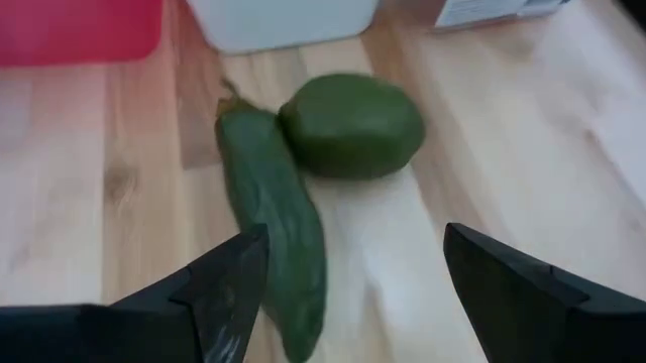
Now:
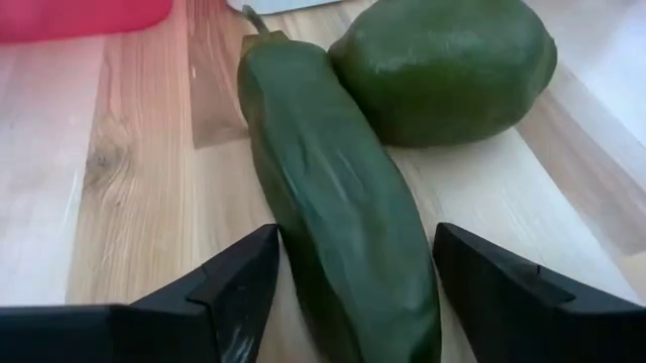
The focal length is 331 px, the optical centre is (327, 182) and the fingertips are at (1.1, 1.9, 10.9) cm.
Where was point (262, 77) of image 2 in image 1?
[232, 137]
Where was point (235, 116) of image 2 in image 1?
[213, 147]
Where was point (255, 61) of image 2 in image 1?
[227, 123]
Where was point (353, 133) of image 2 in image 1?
[289, 182]
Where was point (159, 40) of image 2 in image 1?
[151, 71]
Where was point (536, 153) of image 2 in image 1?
[417, 181]
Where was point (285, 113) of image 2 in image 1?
[245, 169]
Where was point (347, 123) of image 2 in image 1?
[285, 174]
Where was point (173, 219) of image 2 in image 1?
[170, 226]
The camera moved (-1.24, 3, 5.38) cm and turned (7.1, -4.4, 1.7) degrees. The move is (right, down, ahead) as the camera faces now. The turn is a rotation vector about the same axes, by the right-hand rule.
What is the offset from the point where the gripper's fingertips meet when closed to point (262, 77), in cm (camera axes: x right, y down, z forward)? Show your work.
Match in image 1: (232, 137)
Lens distortion: small
With the camera's turn undone = (232, 137) rotated by (-7.1, 4.4, -1.7) degrees = (259, 181)
Shift in y = 181 - 77 = 104 px
Pixels from centre = 181 - 182 = -1 px
Depth = (focal length × move down - pixels from centre × move ahead) / shift = (331 × 3 - (-1) × 5.38) / 104 = (993 - (-5.38)) / 104 = 998.38 / 104 = 9.6 cm
Right of the camera = (x - centre x) × depth / focal length = (262 - 327) × 9.6 / 331 = -1.9 cm
Down from the camera = (y - centre y) × depth / focal length = (77 - 182) × 9.6 / 331 = -3.0 cm
From the fingertips = (right, down, depth) - fingertips = (-1.9, -3.0, 9.6) - (1.1, 1.9, 10.9) = (-3.0, -4.9, -1.3) cm
Would closing now pinch that exact spot? no
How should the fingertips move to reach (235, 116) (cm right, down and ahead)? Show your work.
Match in image 1: (213, 147)
Lens distortion: small
With the camera's turn undone = (213, 147) rotated by (-7.1, 4.4, -1.7) degrees = (241, 191)
Shift in y = 191 - 116 = 75 px
Pixels from centre = 191 - 182 = 9 px
Depth = (focal length × move down - pixels from centre × move ahead) / shift = (331 × 3 - 9 × 5.38) / 75 = (993 - 48.42) / 75 = 944.58 / 75 = 12.6 cm
Right of the camera = (x - centre x) × depth / focal length = (235 - 327) × 12.6 / 331 = -3.5 cm
Down from the camera = (y - centre y) × depth / focal length = (116 - 182) × 12.6 / 331 = -2.5 cm
From the fingertips = (right, down, depth) - fingertips = (-3.5, -2.5, 12.6) - (1.1, 1.9, 10.9) = (-4.6, -4.4, 1.7) cm
Would closing now pinch that exact spot? no
